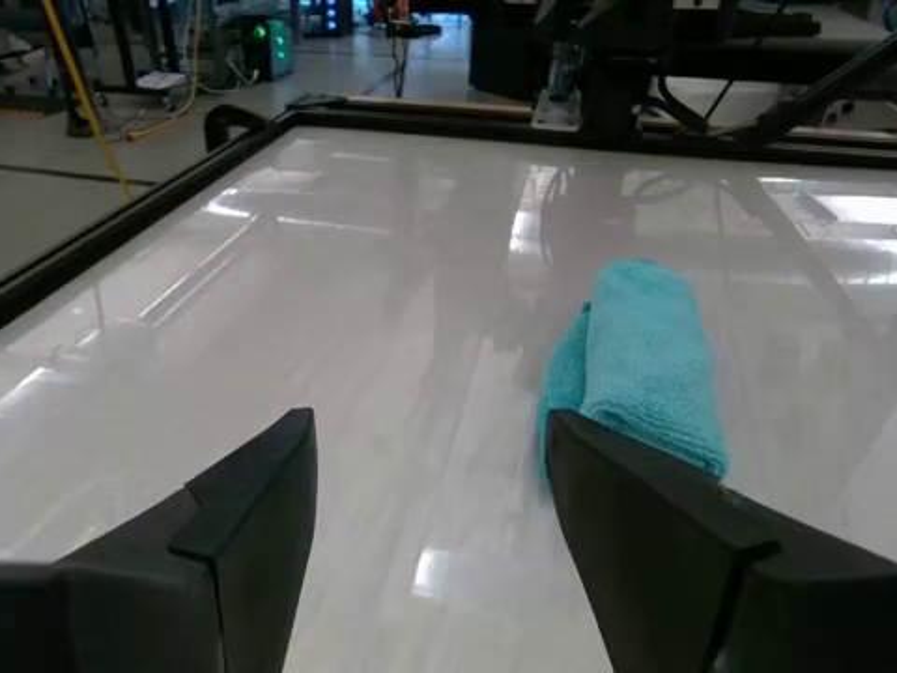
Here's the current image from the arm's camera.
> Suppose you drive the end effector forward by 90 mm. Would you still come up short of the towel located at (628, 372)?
yes
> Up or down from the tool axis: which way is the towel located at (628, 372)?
You'd move down.
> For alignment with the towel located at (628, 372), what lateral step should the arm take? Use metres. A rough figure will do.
About 0.10 m to the right.
